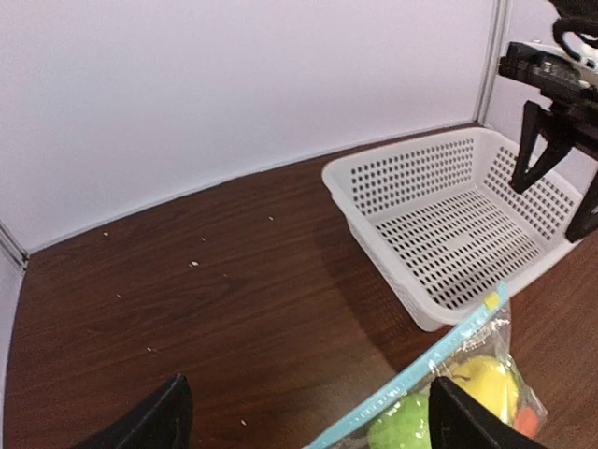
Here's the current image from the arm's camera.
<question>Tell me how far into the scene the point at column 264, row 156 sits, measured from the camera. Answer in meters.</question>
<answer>0.604 m.</answer>
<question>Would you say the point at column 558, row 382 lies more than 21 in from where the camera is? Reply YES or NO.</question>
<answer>NO.</answer>
